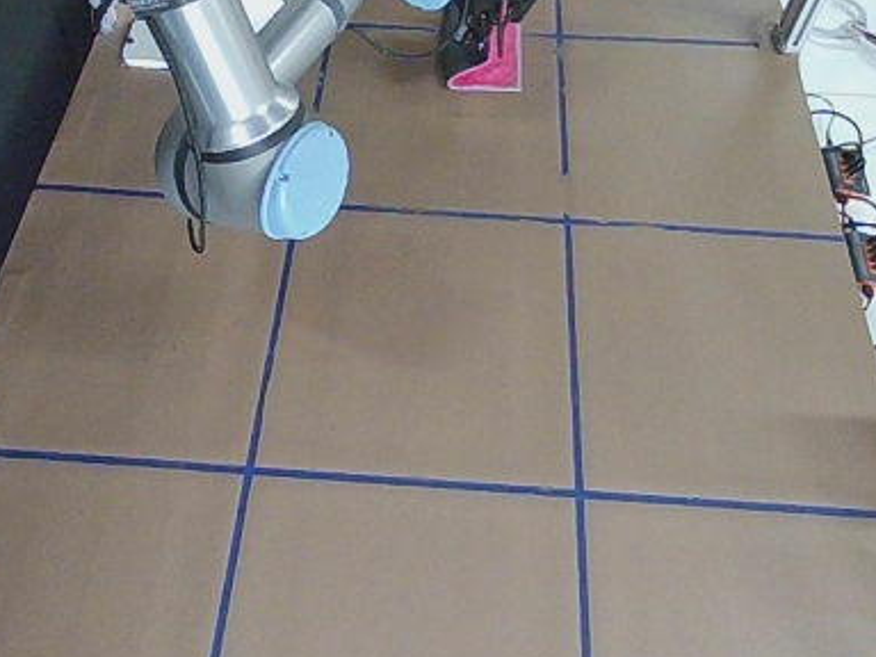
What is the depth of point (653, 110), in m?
1.361
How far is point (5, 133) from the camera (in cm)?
136.8
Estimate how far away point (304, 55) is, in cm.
101.4
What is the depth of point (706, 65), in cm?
142.3
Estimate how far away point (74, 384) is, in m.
1.088
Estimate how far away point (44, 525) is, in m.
0.983
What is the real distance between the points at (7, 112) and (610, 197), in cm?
97.0
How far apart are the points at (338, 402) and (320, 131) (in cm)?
41.1
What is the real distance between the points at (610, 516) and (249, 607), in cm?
42.4
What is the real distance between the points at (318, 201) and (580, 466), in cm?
47.6
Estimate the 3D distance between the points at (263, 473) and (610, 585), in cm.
42.2
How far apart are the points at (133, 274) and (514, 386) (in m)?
0.550
